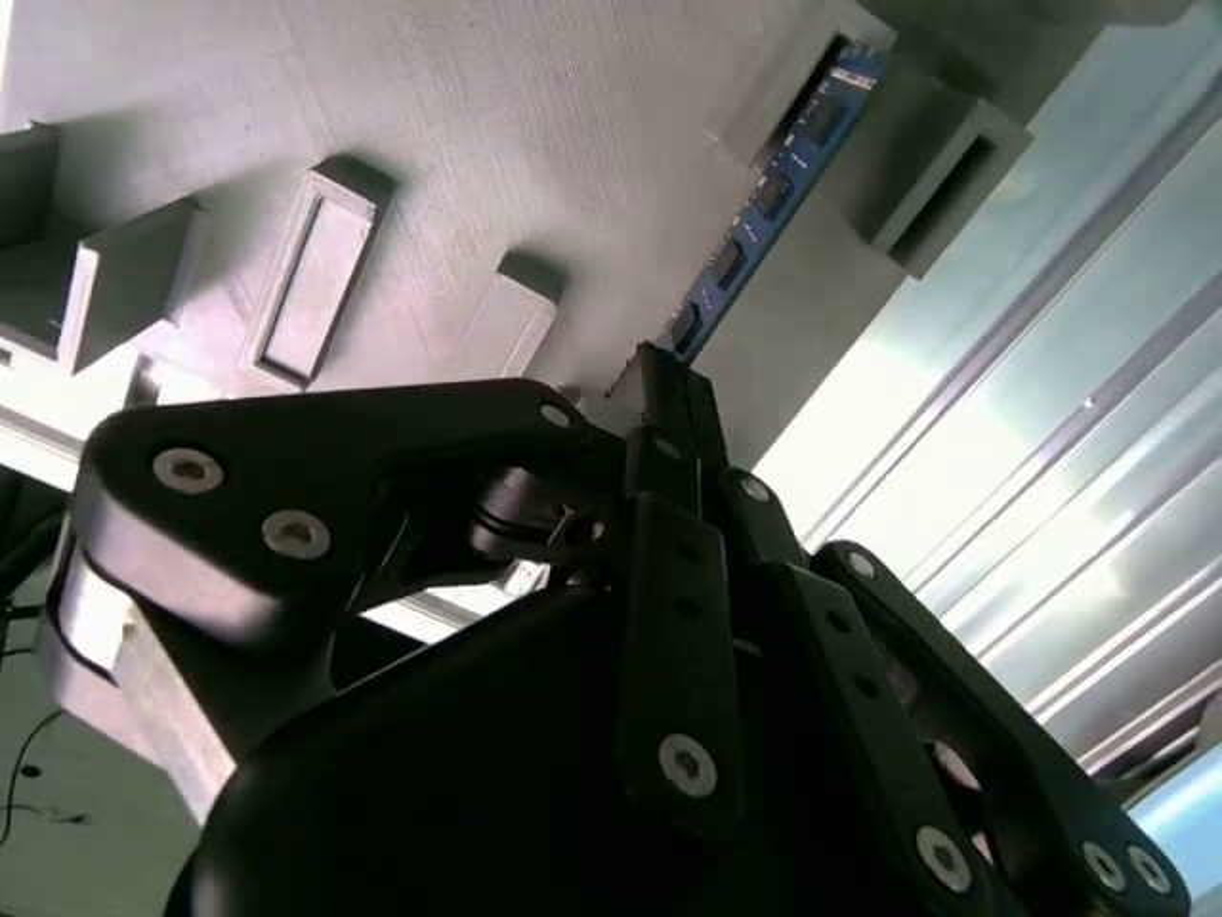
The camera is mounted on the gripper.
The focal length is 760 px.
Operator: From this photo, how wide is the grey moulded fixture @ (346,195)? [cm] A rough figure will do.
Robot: 2 centimetres
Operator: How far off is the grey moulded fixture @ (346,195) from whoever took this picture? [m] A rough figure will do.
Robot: 0.17 metres
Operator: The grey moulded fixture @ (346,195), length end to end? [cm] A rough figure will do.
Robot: 6 centimetres
